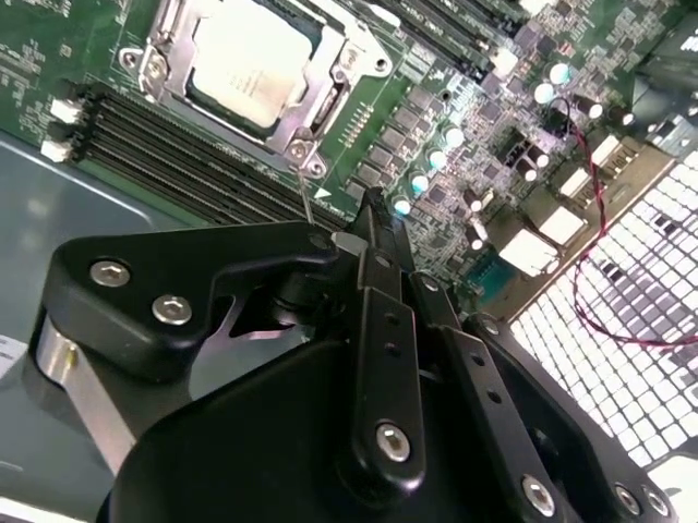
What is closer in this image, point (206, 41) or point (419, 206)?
point (206, 41)

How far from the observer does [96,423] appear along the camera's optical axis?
0.071 meters

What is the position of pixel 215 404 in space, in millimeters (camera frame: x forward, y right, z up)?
(66, -20, -23)

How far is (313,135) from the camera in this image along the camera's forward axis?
0.659ft

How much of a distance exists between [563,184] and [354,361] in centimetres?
16.4

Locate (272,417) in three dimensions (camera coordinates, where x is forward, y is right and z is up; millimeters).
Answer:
(68, -12, -25)

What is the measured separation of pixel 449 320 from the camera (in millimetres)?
112

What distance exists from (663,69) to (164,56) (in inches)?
8.27

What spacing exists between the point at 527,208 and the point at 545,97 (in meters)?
0.053

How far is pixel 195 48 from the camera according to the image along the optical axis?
17.9cm

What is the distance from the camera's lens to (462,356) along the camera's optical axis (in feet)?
0.306

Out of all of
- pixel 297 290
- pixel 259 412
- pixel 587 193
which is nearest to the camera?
pixel 259 412

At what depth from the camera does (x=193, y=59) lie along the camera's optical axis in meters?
0.181

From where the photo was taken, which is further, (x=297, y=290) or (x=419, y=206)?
(x=419, y=206)

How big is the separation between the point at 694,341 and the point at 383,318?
0.351 feet

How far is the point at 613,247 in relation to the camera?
180 millimetres

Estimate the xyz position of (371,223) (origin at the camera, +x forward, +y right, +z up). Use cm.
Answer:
(14.8, 0.8, 1.2)

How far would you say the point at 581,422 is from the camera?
0.095 meters

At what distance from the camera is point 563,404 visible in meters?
0.099

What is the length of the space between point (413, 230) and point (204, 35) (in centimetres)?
13.3

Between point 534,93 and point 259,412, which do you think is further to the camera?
point 534,93

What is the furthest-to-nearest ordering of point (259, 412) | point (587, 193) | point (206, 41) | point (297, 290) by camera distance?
point (587, 193), point (206, 41), point (297, 290), point (259, 412)

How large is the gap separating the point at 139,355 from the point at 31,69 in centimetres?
19.2
